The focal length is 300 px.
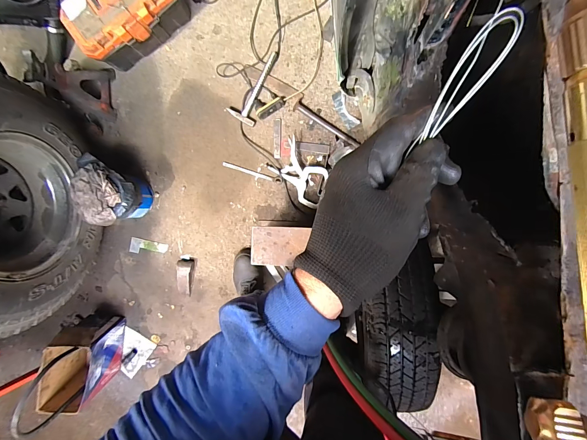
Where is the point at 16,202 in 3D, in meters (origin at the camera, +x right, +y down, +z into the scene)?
(-0.936, -0.061, 1.006)

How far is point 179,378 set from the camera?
0.24 metres

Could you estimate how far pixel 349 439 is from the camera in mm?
650

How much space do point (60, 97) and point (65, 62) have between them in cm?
19.3

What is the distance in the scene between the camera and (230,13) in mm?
1169

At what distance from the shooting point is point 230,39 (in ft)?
3.86

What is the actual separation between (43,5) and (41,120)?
1.683 feet

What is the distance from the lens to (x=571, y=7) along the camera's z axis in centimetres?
14.2

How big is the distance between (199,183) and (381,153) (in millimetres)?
1102

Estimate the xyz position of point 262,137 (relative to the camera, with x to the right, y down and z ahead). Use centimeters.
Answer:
(-12.2, -32.5, 118.1)

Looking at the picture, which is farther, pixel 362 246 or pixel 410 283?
pixel 410 283

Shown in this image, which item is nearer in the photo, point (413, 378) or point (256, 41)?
point (413, 378)

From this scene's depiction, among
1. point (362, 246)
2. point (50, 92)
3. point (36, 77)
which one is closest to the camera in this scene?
point (362, 246)

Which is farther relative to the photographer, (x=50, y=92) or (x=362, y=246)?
(x=50, y=92)

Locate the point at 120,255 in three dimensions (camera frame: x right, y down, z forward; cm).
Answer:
(-71.8, 14.7, 123.9)

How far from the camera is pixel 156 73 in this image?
3.945 feet

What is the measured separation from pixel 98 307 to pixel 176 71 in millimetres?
1033

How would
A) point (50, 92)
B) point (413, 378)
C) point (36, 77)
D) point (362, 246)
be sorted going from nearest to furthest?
point (362, 246) < point (413, 378) < point (36, 77) < point (50, 92)

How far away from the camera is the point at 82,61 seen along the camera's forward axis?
1236 mm

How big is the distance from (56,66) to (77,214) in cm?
51.6

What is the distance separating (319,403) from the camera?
77.7 cm

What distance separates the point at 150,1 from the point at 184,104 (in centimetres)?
33.8

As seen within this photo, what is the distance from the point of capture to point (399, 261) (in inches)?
8.13
